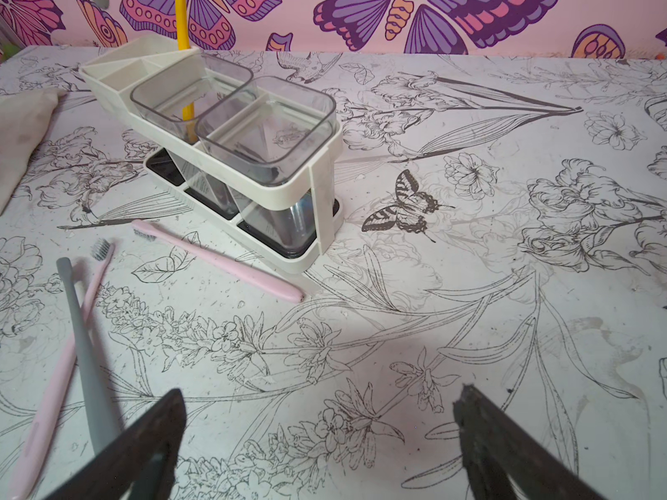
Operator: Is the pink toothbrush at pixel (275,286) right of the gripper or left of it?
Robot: left
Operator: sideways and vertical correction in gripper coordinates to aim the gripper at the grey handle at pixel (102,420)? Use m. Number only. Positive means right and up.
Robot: [-0.149, -0.098]
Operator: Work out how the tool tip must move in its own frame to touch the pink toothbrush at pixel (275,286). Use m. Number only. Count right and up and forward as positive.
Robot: [-0.039, -0.048, 0.136]
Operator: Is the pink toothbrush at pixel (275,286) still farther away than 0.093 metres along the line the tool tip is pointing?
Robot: Yep
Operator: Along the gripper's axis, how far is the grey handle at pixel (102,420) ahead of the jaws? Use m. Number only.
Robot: 0.058
